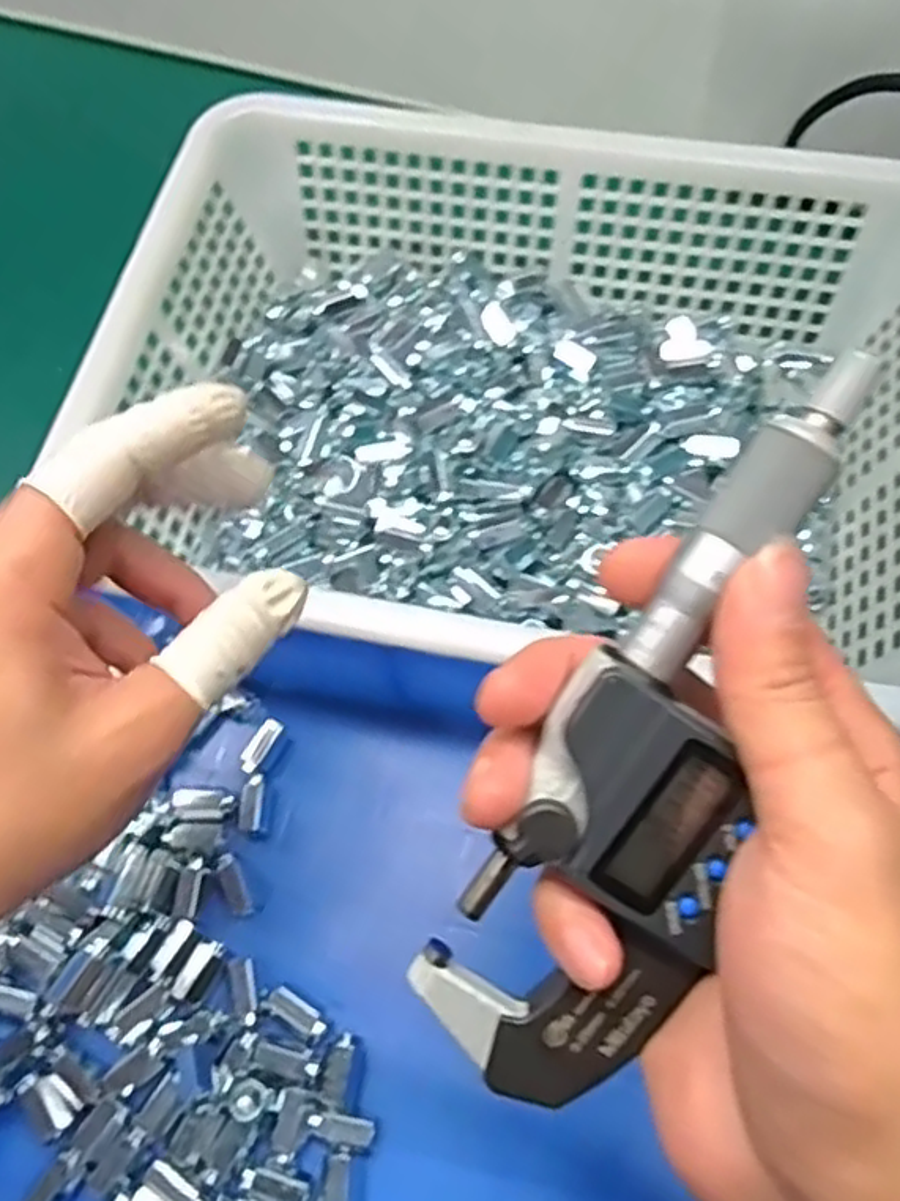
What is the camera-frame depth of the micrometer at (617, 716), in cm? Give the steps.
Opposite edges: (879, 357), (483, 1083)
Real size across the view: about 16.5 cm
Size in the image = sqrt((879 - 483)^2 + (1083 - 357)^2) = 827 px
Focal length: about 930 px
Distance = focal length * real size / size in the image = 930 * 16.5 / 827 = 18.6 cm
